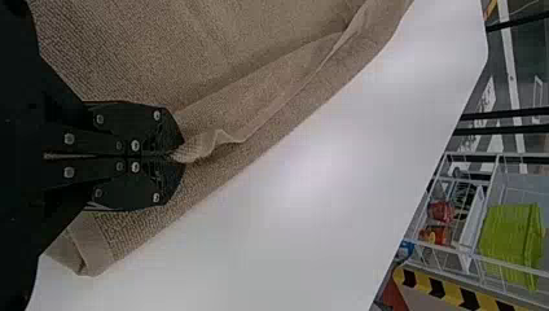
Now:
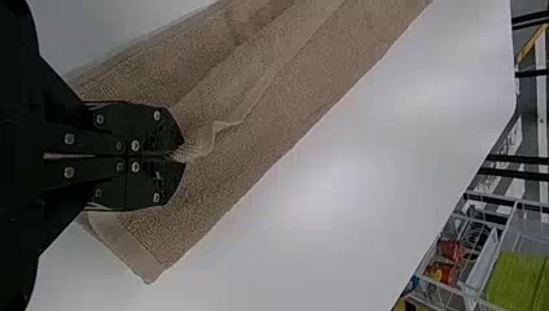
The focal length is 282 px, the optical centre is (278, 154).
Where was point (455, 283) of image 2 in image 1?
[449, 243]
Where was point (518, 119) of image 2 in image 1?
[490, 79]
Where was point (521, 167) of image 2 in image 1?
[497, 123]
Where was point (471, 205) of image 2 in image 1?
[456, 167]
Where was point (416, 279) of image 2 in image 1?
[411, 244]
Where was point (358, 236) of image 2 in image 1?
[339, 200]
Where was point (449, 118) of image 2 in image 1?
[423, 66]
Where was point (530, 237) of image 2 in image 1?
[514, 189]
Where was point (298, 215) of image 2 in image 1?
[264, 182]
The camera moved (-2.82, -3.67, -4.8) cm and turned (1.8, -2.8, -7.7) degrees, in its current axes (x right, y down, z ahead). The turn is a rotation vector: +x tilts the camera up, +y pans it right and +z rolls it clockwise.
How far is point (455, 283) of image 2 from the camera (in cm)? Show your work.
Match in image 1: (449, 243)
Lens distortion: small
With the camera's turn undone = (449, 243) rotated by (-1.8, 2.8, 7.7) degrees = (456, 280)
Parallax in y = 280 - 283 = -3 px, too small to triangulate
Estimated depth ≈ 158.0 cm
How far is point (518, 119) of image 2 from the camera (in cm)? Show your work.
Match in image 1: (490, 79)
Lens distortion: small
With the camera's turn undone = (490, 79) rotated by (-1.8, 2.8, 7.7) degrees = (519, 116)
Parallax in y = 116 - 119 = -3 px, too small to triangulate
Estimated depth ≈ 381.6 cm
